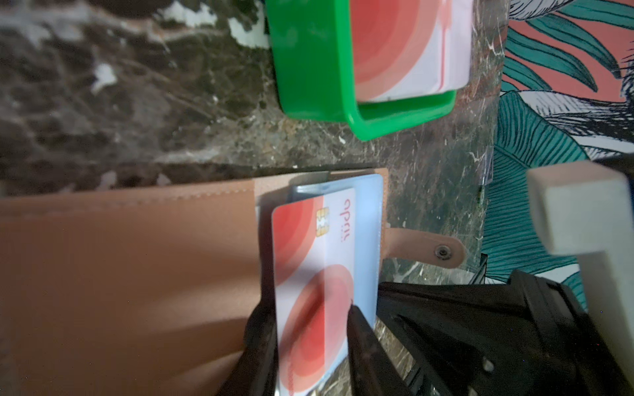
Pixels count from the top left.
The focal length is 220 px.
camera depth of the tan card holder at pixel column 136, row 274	2.4 in.
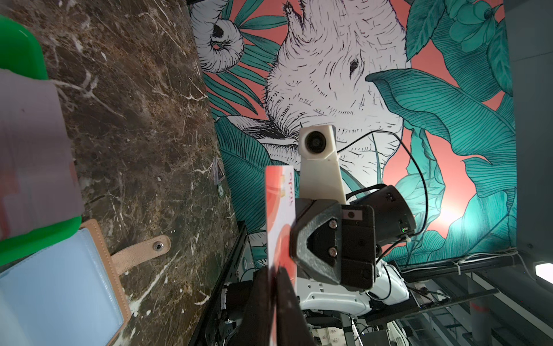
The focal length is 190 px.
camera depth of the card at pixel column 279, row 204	3.3 in.
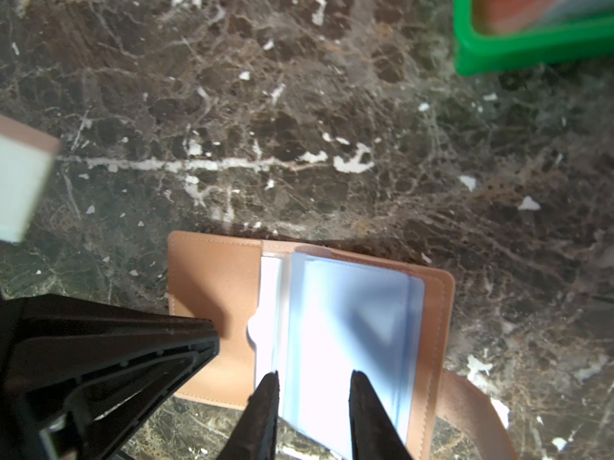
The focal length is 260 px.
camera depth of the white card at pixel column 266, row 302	6.1 in.
